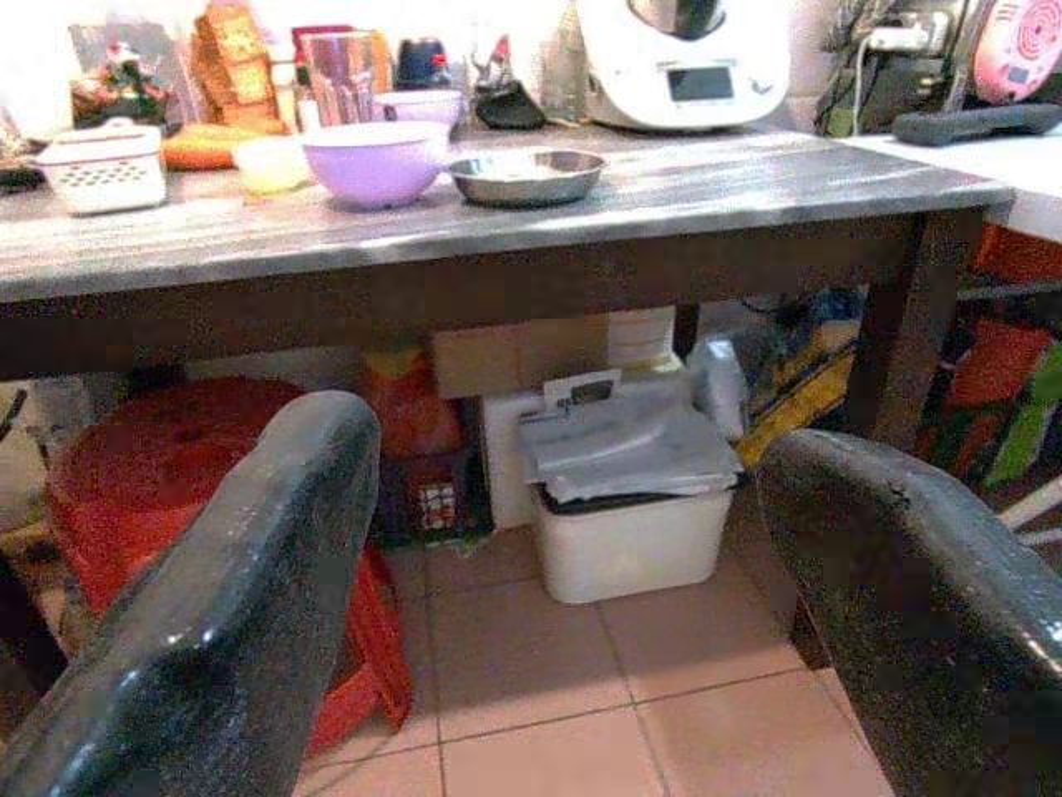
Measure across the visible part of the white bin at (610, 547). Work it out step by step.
True size ≈ 30.5 cm
Edges: (540, 549), (720, 545)
Apparent size = sqrt((720 - 540)^2 + (549 - 545)^2) = 180 px
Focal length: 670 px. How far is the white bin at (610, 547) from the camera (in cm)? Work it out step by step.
Distance from the camera = focal length * true size / apparent size = 670 * 30.5 / 180 = 113.5 cm
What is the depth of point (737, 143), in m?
0.874
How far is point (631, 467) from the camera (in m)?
1.048
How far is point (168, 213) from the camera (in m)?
0.672
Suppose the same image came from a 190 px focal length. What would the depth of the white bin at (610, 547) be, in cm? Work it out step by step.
Distance from the camera = focal length * true size / apparent size = 190 * 30.5 / 180 = 32.2 cm
